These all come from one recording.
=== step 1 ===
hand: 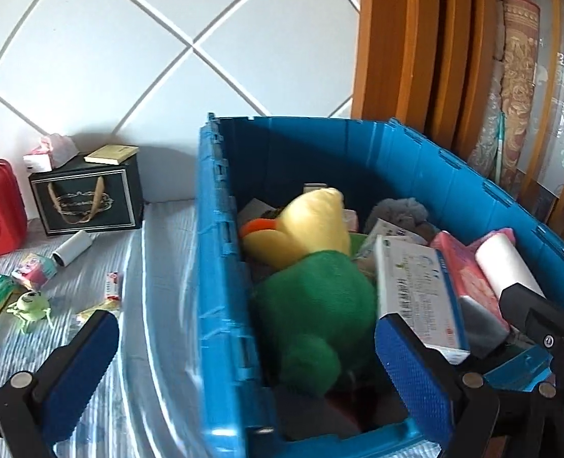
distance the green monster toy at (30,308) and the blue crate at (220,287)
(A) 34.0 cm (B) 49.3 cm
B

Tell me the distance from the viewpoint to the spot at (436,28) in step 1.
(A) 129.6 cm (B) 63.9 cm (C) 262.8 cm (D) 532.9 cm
B

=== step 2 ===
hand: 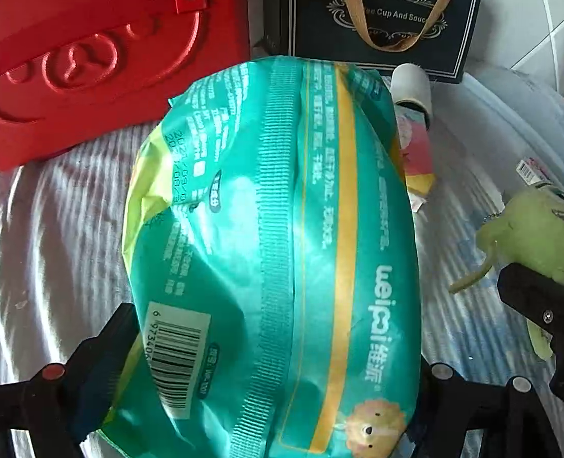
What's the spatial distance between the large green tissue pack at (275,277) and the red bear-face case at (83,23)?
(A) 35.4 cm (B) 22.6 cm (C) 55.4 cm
B

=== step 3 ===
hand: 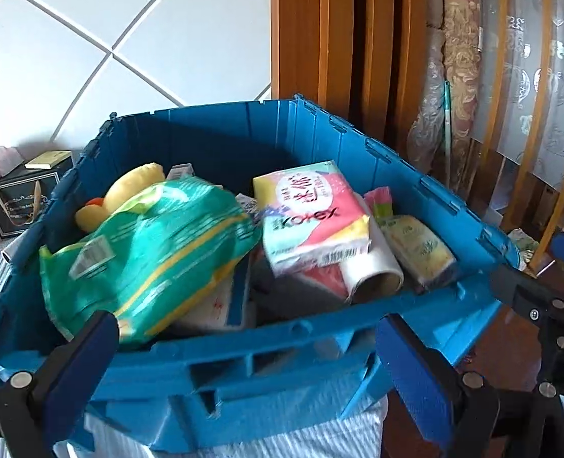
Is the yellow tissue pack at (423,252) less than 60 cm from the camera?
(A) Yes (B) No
A

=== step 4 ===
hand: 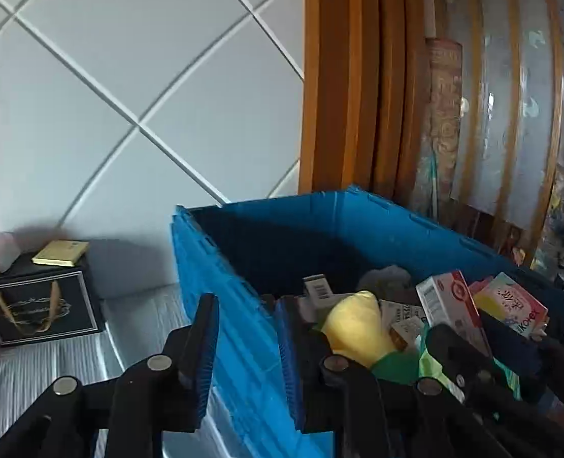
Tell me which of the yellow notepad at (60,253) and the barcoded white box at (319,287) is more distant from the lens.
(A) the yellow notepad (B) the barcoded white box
A

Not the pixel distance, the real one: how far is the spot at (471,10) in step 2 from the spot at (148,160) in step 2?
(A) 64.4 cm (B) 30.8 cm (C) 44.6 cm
C

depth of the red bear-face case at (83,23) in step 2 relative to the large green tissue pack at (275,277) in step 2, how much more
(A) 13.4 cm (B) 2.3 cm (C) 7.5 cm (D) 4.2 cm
C

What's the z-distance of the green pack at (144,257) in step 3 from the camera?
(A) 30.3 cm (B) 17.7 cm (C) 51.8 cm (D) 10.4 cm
B

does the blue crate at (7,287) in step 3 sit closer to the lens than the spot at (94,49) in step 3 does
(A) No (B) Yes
B

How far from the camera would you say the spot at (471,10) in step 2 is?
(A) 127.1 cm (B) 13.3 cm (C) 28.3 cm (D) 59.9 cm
C

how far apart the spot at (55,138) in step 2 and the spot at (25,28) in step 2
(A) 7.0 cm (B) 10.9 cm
B

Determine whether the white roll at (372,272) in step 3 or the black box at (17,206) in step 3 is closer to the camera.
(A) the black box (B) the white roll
B

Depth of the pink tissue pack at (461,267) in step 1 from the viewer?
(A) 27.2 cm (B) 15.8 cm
A

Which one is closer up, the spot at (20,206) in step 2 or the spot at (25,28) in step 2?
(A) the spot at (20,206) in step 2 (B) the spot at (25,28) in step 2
B

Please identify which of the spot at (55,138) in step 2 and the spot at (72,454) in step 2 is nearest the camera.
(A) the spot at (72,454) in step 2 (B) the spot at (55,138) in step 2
A

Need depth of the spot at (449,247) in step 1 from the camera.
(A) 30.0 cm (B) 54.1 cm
A

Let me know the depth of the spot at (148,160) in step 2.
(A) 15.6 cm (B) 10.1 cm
B

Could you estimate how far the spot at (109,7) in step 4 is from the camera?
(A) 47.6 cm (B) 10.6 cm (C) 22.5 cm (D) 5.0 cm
A

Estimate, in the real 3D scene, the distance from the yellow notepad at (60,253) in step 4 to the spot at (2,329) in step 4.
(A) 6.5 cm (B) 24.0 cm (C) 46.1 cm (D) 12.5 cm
B

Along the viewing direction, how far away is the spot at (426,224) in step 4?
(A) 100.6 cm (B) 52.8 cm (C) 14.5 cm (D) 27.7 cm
B

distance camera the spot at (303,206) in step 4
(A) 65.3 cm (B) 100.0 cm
A

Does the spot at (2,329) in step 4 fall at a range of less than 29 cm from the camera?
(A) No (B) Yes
A

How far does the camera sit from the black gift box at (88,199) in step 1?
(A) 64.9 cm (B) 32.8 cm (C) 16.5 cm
A

